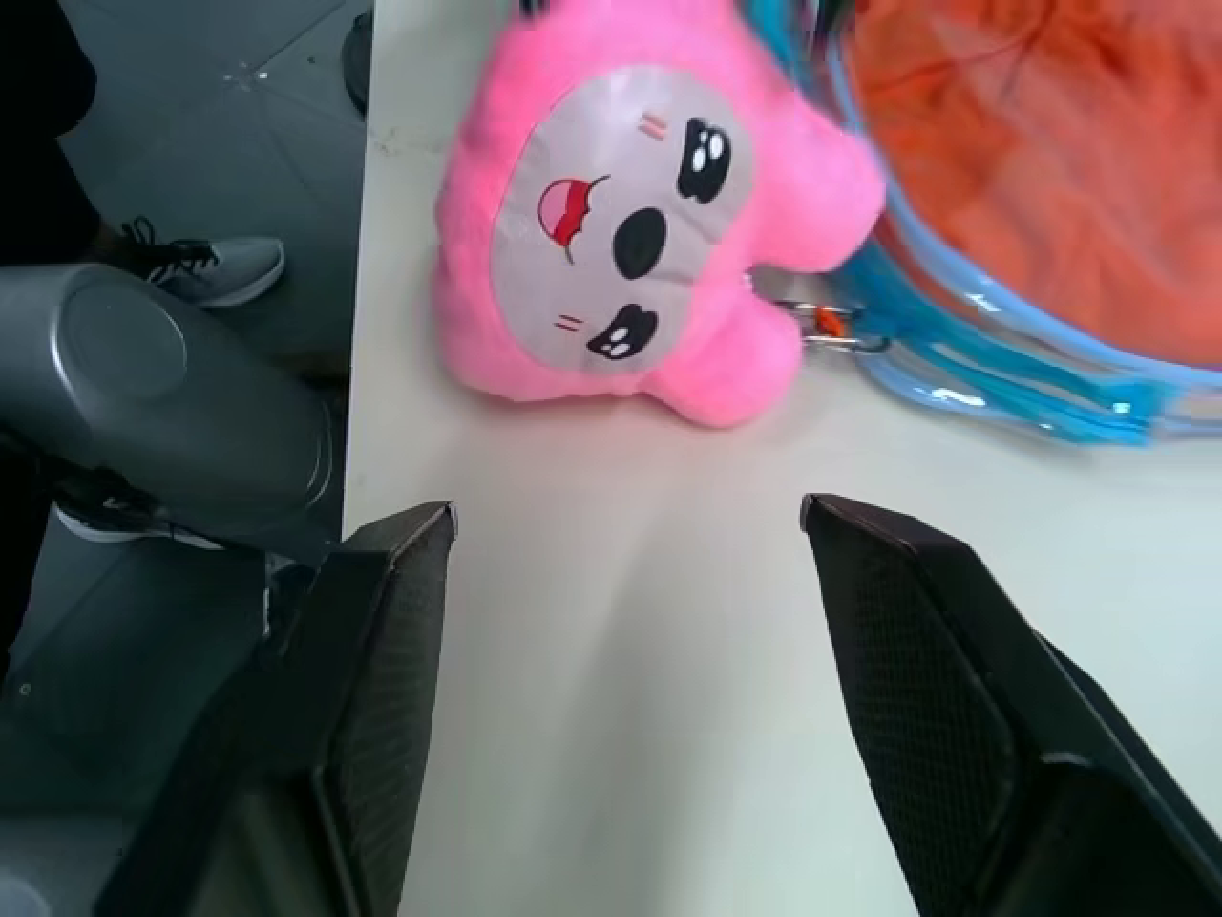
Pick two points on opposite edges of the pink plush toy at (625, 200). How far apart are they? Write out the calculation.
Real size ≈ 9.3 cm
Edges: (447, 177), (867, 232)
Size in the image = √((867 - 447)² + (232 - 177)²) = 424 px
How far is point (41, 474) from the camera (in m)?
0.33
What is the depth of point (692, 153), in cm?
14.1
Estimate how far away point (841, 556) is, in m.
0.09
